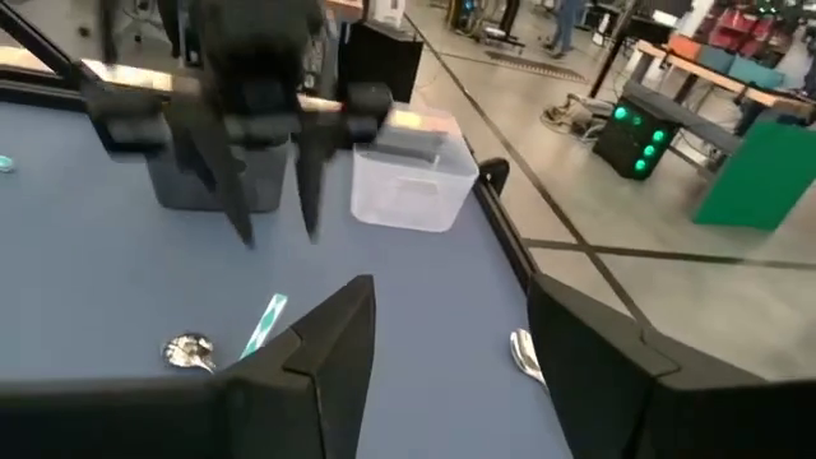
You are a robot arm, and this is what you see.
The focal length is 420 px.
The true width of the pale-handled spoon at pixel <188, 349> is 3.5 cm.
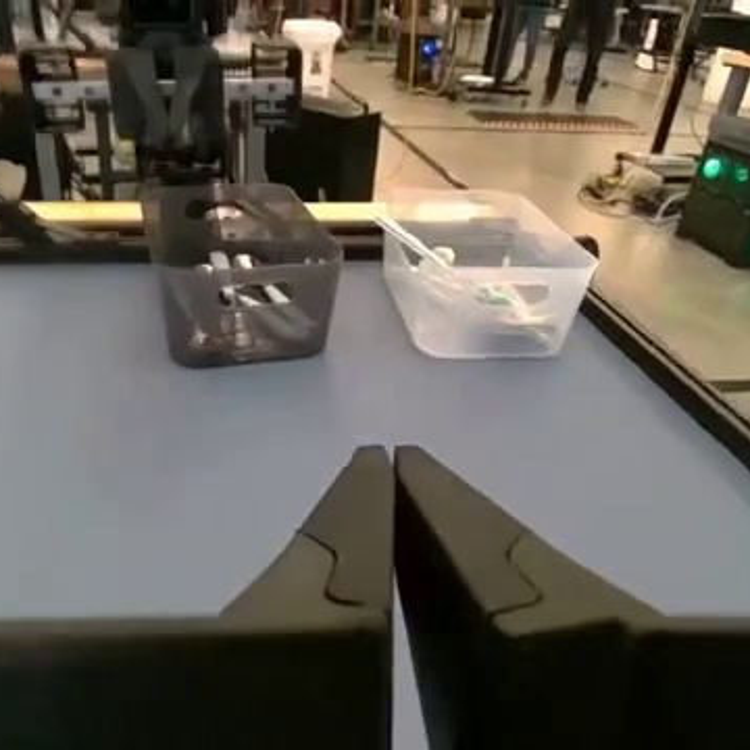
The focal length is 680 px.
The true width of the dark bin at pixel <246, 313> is 13.0 cm.
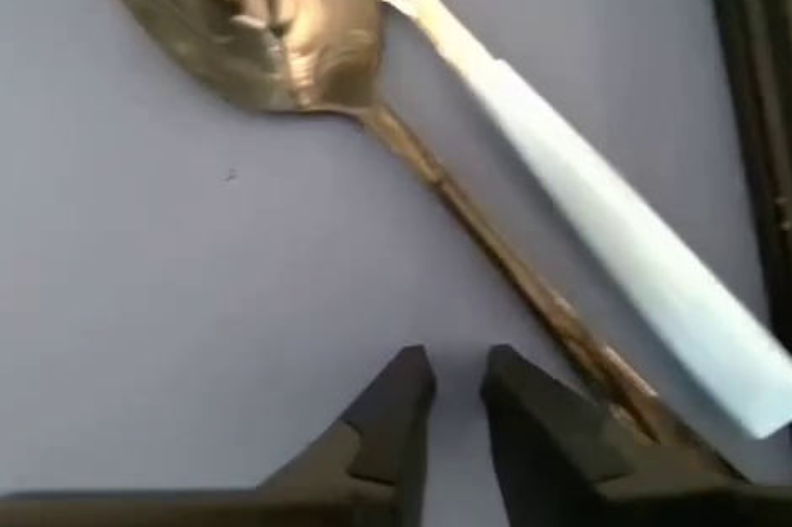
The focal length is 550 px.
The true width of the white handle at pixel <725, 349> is 1.2 cm.
